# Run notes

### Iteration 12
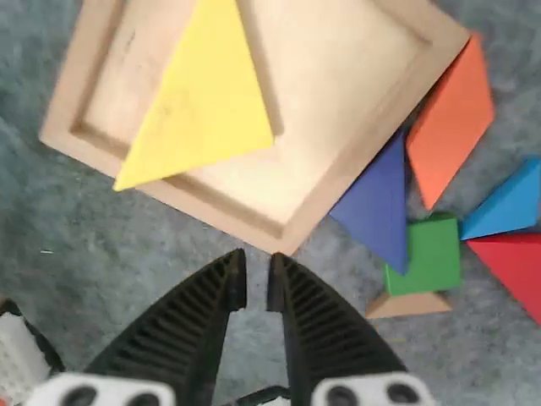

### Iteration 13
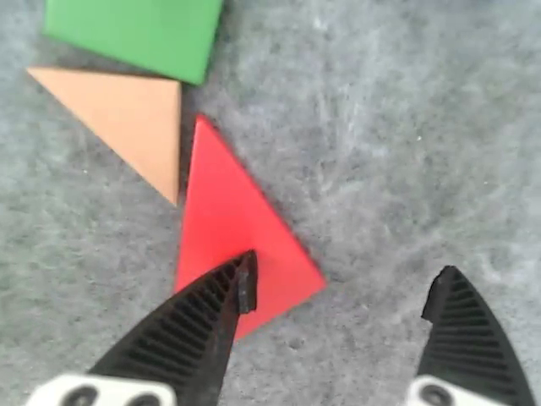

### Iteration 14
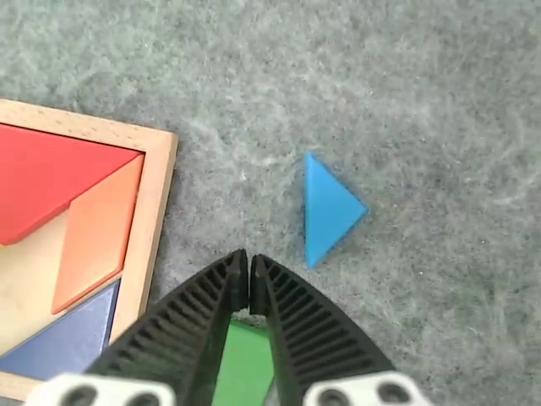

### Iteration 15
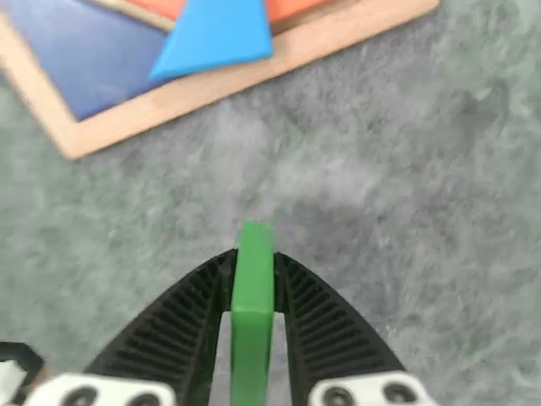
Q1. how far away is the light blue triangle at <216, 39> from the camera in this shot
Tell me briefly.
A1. About 9.8 cm.

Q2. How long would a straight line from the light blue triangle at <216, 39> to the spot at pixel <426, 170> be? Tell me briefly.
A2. It's about 8.3 cm.

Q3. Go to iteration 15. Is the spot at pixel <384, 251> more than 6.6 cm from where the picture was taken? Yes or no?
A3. Yes.

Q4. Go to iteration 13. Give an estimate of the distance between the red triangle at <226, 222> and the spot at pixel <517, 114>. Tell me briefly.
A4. ~9.2 cm

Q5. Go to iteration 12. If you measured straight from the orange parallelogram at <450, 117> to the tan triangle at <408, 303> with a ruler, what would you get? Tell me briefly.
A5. 9.8 cm

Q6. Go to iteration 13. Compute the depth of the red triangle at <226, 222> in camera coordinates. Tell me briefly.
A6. About 11.5 cm.

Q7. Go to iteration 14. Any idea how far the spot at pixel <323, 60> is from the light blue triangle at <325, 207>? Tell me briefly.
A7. Just about 6.3 cm.

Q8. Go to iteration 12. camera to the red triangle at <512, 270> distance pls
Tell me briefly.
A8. The camera is 18.7 cm from the red triangle at <512, 270>.

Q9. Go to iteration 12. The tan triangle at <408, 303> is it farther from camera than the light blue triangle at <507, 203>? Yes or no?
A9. Yes.

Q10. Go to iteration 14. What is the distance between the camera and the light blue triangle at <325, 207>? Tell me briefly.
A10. The depth is 15.4 cm.

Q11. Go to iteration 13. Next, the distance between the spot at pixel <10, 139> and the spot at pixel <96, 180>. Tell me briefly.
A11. My estimate is 2.3 cm.

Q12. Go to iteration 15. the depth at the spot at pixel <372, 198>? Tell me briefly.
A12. The spot at pixel <372, 198> sits about 14.0 cm away.

